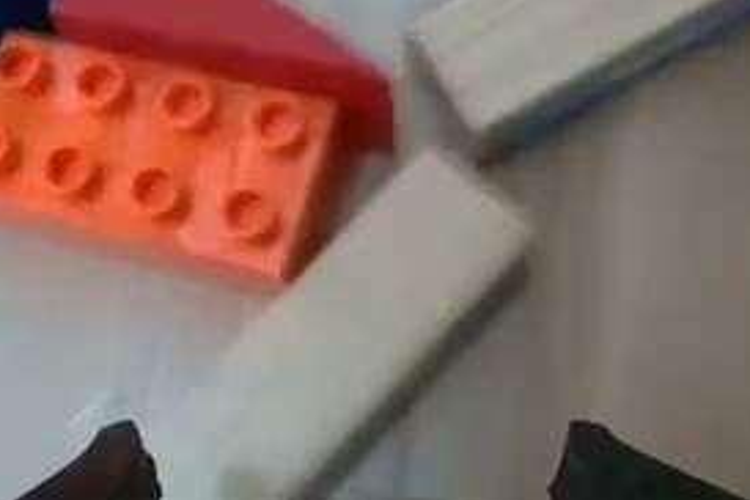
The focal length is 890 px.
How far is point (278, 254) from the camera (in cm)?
14.4
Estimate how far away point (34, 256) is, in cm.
17.0
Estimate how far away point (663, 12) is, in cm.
14.7
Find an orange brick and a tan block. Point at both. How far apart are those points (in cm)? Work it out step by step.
Orange brick: at (152, 127), depth ≈ 15.0 cm
Tan block: at (361, 353), depth ≈ 14.2 cm
Gap across the image ≈ 5.1 cm
Depth gap = 15.0 - 14.2 = 0.8 cm
Straight-line distance = √(gap across the image² + depth gap²) = √(5.1² + 0.8²) = 5.2 cm
